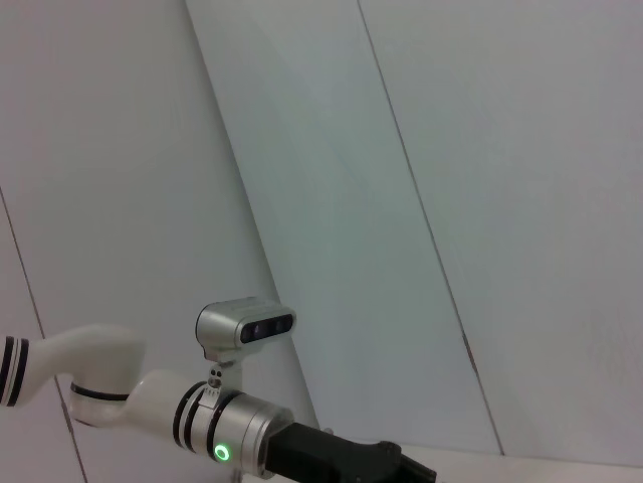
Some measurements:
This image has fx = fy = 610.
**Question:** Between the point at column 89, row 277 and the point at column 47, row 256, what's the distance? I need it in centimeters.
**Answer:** 6.4

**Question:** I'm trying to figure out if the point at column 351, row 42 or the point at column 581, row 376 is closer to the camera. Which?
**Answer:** point at column 581, row 376

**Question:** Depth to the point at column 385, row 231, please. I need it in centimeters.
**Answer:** 78.2

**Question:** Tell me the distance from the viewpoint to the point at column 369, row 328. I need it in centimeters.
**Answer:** 84.4

